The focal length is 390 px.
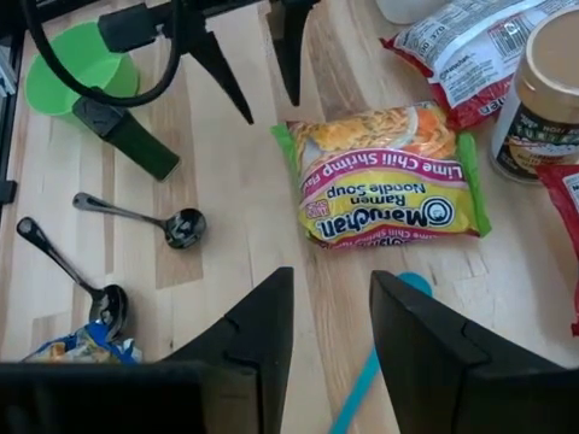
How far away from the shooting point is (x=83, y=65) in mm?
457

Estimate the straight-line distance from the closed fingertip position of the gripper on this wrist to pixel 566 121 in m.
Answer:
0.185

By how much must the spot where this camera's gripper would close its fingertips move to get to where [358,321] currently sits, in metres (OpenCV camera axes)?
(0.039, 0.058, 0.180)

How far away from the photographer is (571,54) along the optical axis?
200 millimetres

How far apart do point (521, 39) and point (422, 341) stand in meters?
0.310

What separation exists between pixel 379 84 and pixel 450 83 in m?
0.072

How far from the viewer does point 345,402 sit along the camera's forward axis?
271 millimetres

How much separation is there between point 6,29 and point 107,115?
350mm

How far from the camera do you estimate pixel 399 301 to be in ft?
0.265

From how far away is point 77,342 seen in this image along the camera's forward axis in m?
0.303

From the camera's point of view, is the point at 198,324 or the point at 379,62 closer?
the point at 198,324

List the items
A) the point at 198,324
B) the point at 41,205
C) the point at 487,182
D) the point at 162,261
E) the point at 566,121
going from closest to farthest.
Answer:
1. the point at 566,121
2. the point at 487,182
3. the point at 198,324
4. the point at 162,261
5. the point at 41,205

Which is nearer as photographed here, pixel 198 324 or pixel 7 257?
pixel 198 324

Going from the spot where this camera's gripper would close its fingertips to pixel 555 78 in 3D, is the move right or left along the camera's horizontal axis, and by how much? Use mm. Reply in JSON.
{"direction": "right", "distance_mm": 124}

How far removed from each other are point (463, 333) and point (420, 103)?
30.7 centimetres

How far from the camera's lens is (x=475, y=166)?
0.919 feet

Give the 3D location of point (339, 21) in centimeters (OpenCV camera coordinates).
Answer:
(5.1, -19.7, 39.3)

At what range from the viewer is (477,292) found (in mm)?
273

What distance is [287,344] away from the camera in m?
0.090

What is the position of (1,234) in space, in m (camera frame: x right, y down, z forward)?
(-0.306, 0.019, 0.420)

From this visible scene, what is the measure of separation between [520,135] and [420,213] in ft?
0.256

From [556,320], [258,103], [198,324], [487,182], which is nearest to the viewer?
[556,320]

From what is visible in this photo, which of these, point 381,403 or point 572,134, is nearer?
point 572,134

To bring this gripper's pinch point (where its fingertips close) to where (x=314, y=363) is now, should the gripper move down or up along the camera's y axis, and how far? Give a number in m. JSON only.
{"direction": "down", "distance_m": 0.089}

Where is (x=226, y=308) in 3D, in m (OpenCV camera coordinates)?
(-0.052, 0.075, 0.322)

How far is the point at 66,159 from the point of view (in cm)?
43.2

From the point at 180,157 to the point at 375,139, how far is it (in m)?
0.198
